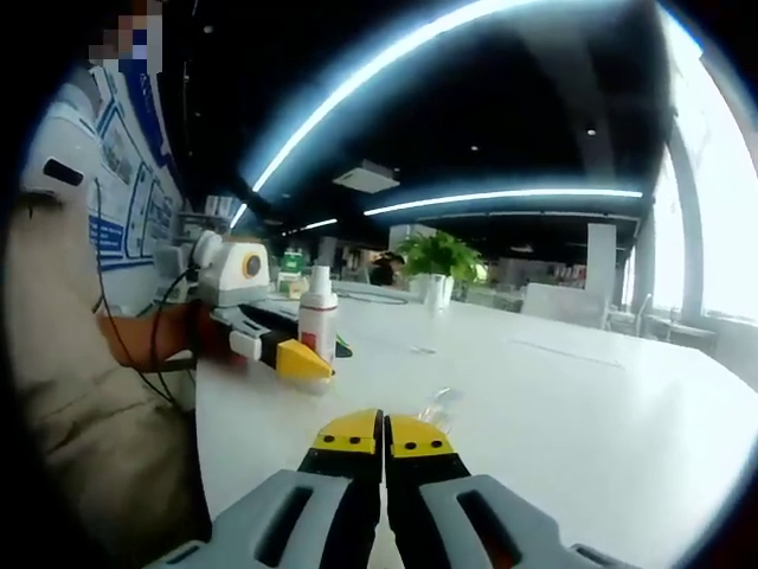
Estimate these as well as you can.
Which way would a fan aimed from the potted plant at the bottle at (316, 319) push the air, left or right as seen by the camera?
left
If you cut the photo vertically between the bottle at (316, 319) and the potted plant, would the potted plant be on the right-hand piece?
yes
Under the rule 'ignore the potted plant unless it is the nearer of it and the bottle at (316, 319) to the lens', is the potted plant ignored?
yes
